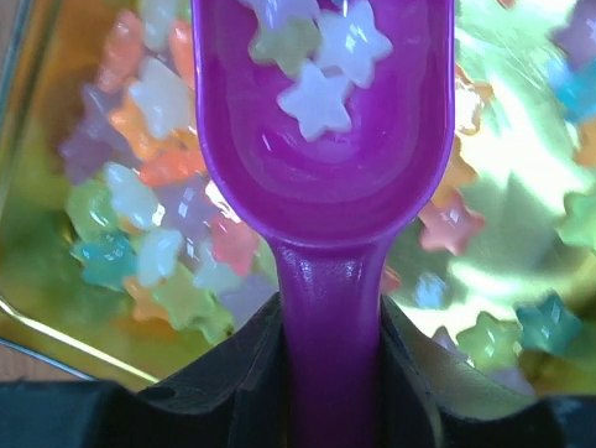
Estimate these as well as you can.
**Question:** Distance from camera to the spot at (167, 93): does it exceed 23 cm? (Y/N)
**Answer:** N

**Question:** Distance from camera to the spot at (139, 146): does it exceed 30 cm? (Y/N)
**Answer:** N

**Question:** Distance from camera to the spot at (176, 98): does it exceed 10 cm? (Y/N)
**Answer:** Y

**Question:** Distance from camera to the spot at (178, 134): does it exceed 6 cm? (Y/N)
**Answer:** Y

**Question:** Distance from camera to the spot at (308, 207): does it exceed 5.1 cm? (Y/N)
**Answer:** Y

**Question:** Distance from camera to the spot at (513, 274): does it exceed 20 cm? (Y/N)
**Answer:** N

